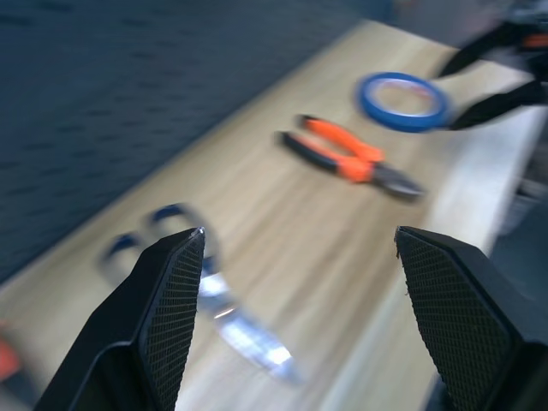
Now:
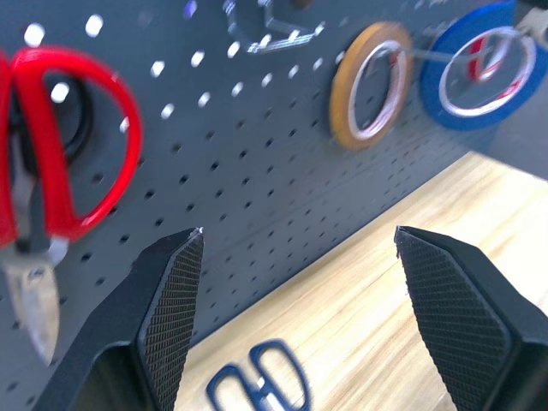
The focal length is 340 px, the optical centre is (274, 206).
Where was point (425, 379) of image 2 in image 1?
[331, 218]
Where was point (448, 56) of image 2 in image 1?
out of view
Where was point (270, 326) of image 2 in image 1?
[171, 195]
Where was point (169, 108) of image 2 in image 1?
out of view
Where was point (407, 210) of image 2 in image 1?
[310, 76]
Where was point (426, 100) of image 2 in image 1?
out of view
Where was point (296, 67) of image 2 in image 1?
out of view
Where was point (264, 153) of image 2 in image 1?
out of view
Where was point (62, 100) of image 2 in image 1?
out of view
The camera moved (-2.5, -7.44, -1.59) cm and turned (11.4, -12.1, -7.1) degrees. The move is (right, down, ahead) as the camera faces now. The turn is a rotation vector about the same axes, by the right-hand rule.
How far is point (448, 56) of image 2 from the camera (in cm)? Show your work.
Match in image 1: out of view, so can't triangulate
Depth by eye ≈ 32.1 cm
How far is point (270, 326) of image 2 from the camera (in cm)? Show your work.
Match in image 1: (171, 195)
Lens distortion: small
Corrected for the turn = (171, 195) rotated by (-11.4, 12.1, 7.1) degrees = (243, 254)
Shift in y = 254 − 326 = -72 px
Pixels from centre = 254 − 206 = 48 px
Depth = (focal length × move down − pixels from centre × move ahead) ÷ shift = (340 × (-7.44) − 48 × (-1.59)) ÷ (-72) = (-2529.6 − (-76.32)) ÷ (-72) = -2453.28 ÷ (-72) = 34.1 cm
